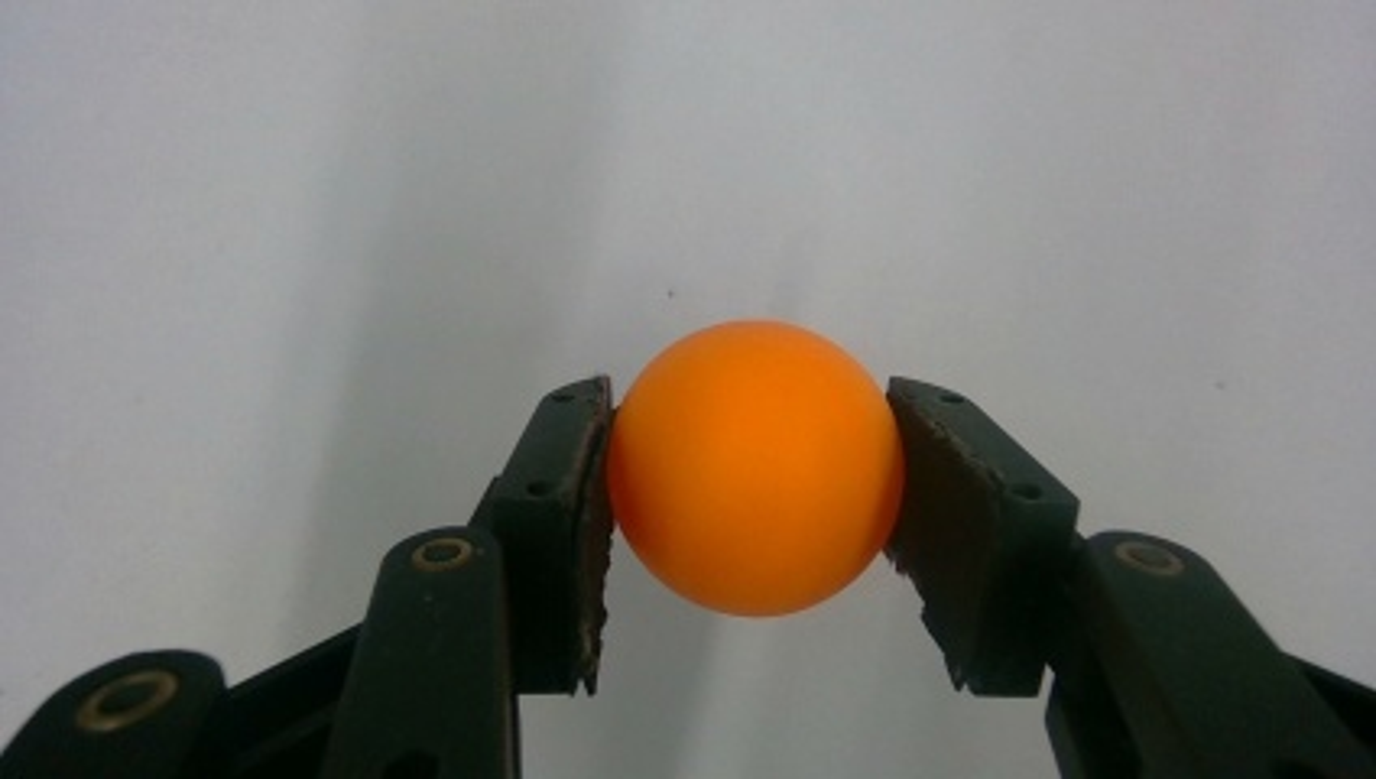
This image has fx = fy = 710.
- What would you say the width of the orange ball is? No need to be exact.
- 4 centimeters
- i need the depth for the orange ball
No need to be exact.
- 8 centimeters
